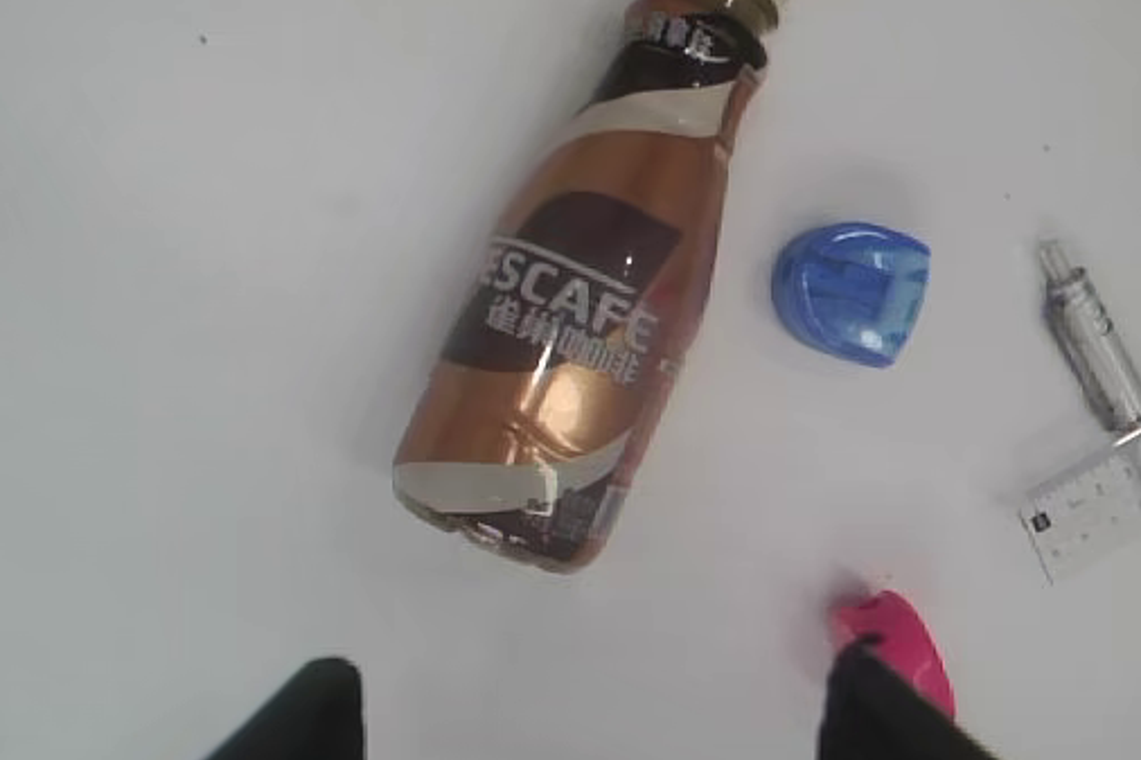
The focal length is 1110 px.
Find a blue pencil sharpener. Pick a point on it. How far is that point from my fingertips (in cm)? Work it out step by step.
Where the fingertips would meet: at (592, 735), depth ≈ 12.0 cm
Blue pencil sharpener: at (855, 294), depth ≈ 30.2 cm
Ahead = object depth - fingertip depth = 30.2 - 12.0 = 18.2 cm
Right of the fingertips ≈ 7.5 cm
Down from the fingertips ≈ -7.2 cm
Total distance = √(ahead² + right² + down²) = √(18.2² + 7.5² + (-7.2)²) = 21.0 cm
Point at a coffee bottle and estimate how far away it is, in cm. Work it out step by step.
Location: (585, 323)
Opposite edges: (516, 190), (710, 275)
Size in the image = √((710 - 516)² + (275 - 190)²) = 212 px
Physical size ≈ 5.1 cm
Distance = focal length × physical size / size in the image = 1110 × 5.1 / 212 = 26.7 cm
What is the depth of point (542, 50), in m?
0.298
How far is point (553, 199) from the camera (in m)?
0.258
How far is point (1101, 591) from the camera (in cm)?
34.3
